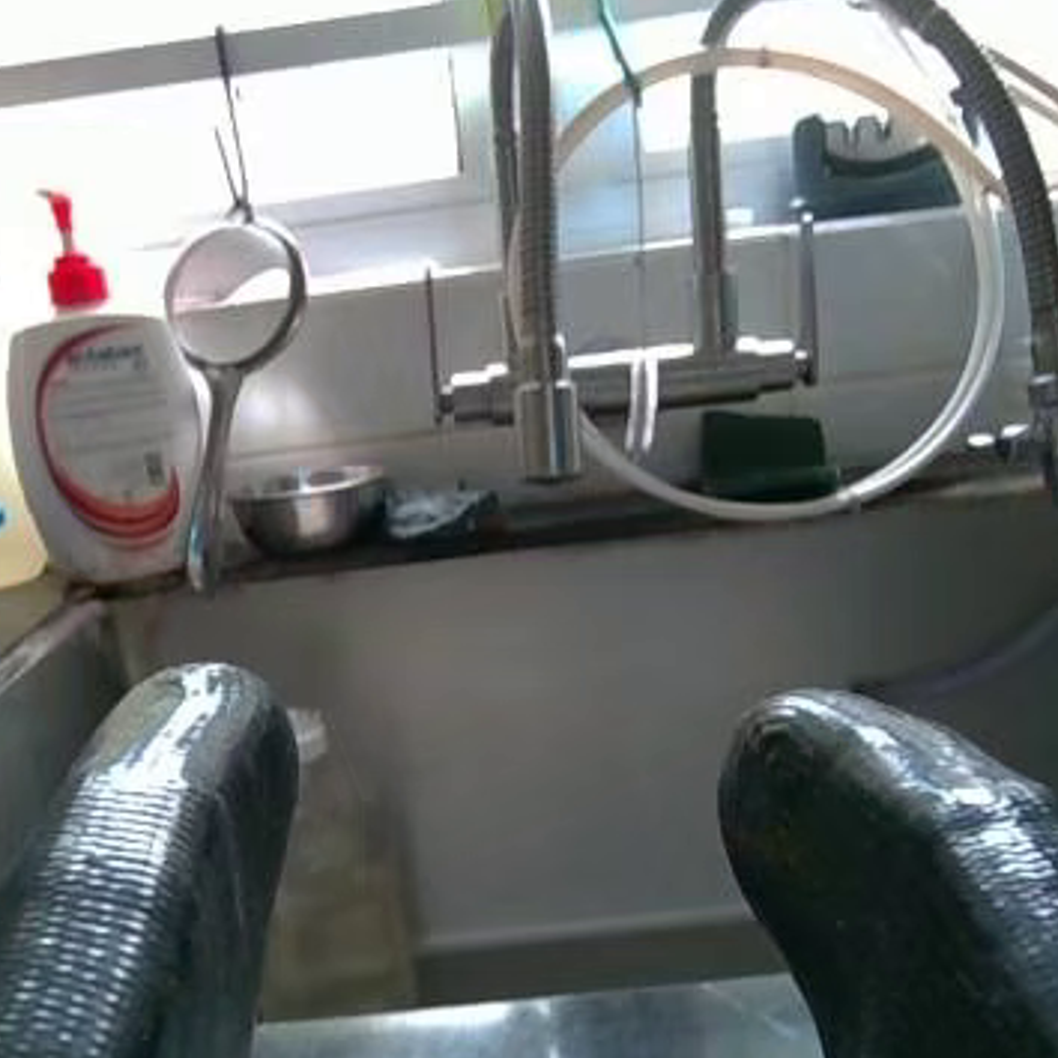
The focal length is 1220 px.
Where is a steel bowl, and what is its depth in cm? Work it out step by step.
Location: (315, 509)
Edges: (239, 519), (384, 502)
Size in the image = √((384 - 239)² + (519 - 502)²) = 146 px
True size ≈ 7.2 cm
Depth = focal length × true size / size in the image = 1220 × 7.2 / 146 = 60.2 cm
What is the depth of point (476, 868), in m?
0.63
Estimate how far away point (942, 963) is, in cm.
6.9
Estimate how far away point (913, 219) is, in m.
0.60
